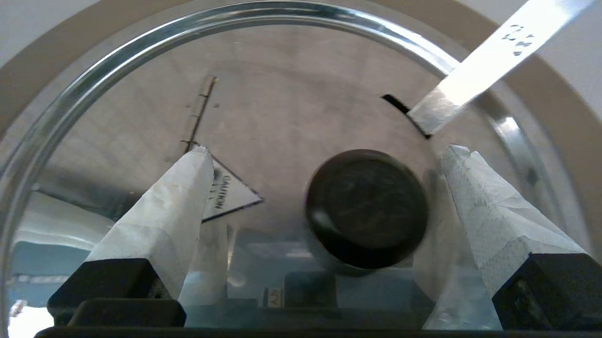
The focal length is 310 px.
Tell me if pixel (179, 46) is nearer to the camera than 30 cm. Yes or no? Yes.
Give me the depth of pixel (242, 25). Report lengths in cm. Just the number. 16.9
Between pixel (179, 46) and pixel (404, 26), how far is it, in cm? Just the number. 12.3
